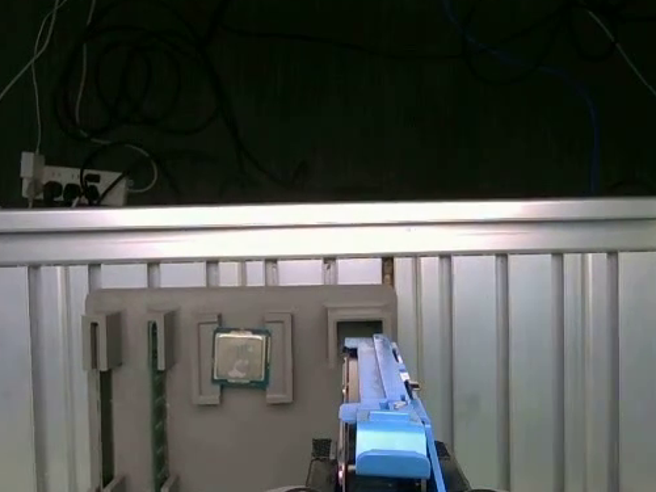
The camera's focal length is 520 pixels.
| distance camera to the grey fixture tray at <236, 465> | 349 mm |
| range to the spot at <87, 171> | 1185 mm |
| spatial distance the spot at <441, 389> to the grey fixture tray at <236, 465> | 149 mm |
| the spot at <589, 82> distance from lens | 1175 mm |
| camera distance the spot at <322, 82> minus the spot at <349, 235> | 816 mm |
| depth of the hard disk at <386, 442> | 130 mm |
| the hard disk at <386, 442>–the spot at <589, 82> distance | 1275 mm |
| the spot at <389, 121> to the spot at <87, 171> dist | 685 mm |
